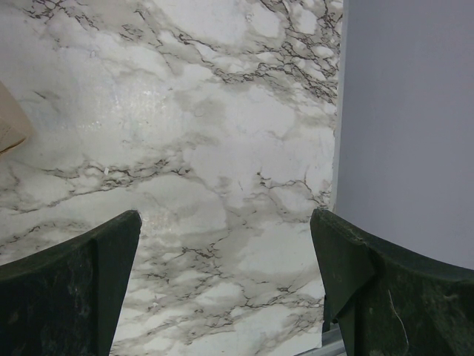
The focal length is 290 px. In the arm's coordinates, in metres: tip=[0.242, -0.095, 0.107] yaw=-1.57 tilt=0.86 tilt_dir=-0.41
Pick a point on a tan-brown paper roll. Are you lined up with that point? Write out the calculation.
Tan-brown paper roll: pixel (15, 126)
Spot straight below the gripper: (179, 190)
Offset right in the image ≈ -0.093 m
Offset up in the image ≈ 0.045 m
Image right, in the arm's axes = (cos(yaw), sin(yaw)) = (cos(-1.57), sin(-1.57)) = (0.001, -1.000)
Image up, in the arm's axes = (-sin(yaw), cos(yaw)) = (1.000, 0.001)
Move = offset right × image right + offset up × image up = -0.093 × (0.001, -1.000) + 0.045 × (1.000, 0.001) = (0.045, 0.093) m
Target = tip + move = (0.242, -0.095) + (0.045, 0.093) = (0.287, -0.002) m
Length of the move = √(0.045² + 0.093²) = 0.103 m
Lined up (within 0.02 m)? 0.103 ≥ 0.02, so no
